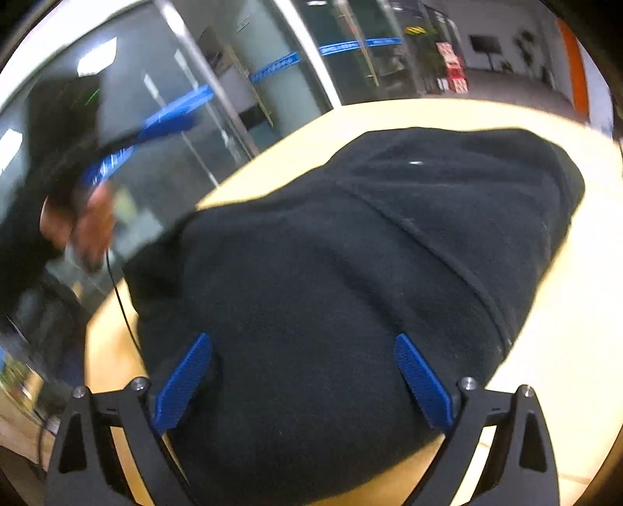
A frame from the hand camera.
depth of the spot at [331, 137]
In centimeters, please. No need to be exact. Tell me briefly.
The depth of the spot at [331, 137] is 54 cm.
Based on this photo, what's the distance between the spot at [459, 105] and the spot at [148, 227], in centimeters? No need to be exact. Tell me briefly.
The Euclidean distance from the spot at [459, 105] to the spot at [148, 227] measures 182 cm.
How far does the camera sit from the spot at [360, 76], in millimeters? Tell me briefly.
Looking through the camera, the spot at [360, 76] is about 2035 mm away.
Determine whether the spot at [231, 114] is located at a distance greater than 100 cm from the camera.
yes
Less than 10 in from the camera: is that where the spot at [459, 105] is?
no
